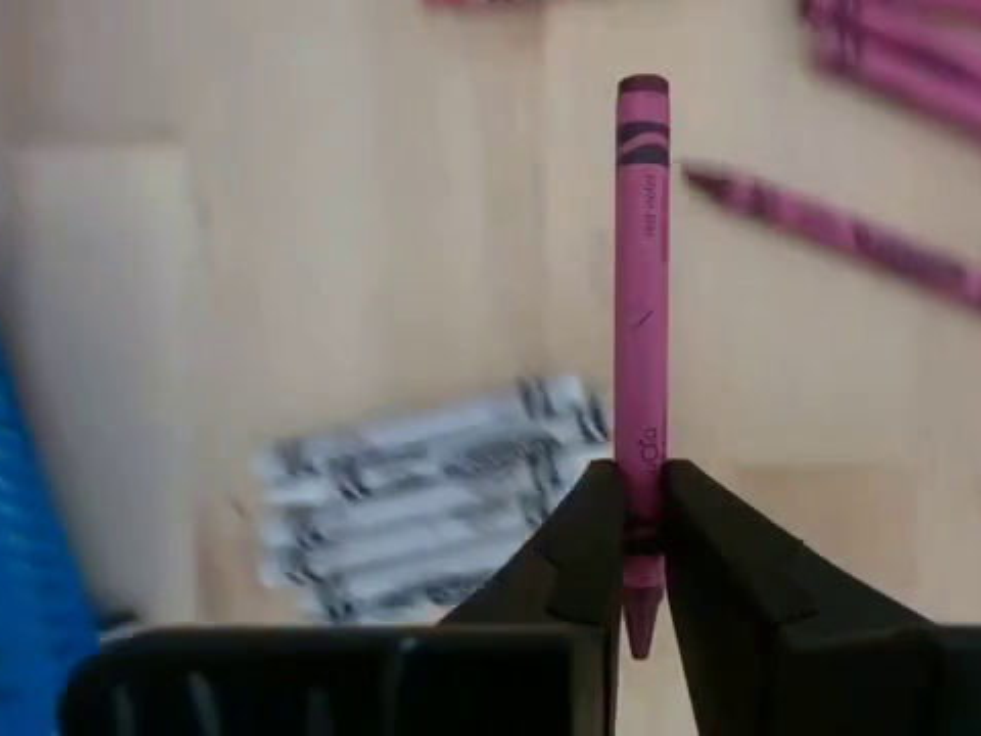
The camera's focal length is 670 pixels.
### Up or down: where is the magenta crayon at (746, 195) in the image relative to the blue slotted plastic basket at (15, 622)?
Up.

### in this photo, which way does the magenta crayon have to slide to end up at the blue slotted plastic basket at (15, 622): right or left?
Left.

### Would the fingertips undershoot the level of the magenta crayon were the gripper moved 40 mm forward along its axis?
Yes.

